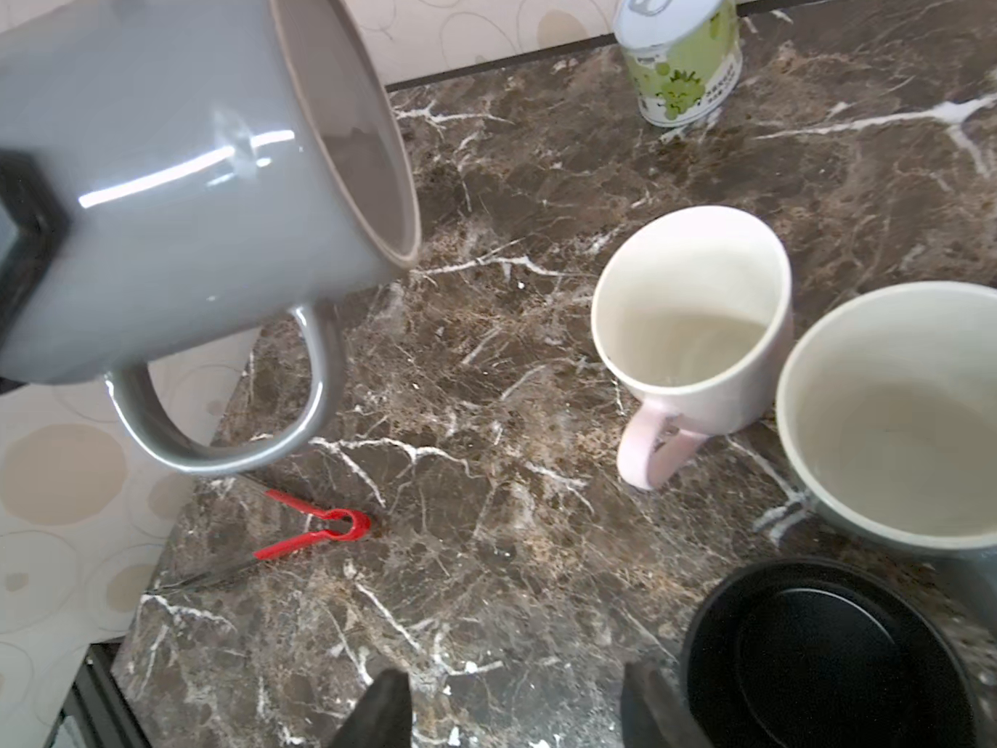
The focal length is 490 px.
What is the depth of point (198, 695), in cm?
44.8
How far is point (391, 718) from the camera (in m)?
0.082
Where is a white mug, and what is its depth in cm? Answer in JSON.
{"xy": [693, 292], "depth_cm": 25.2}
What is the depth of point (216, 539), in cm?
50.6
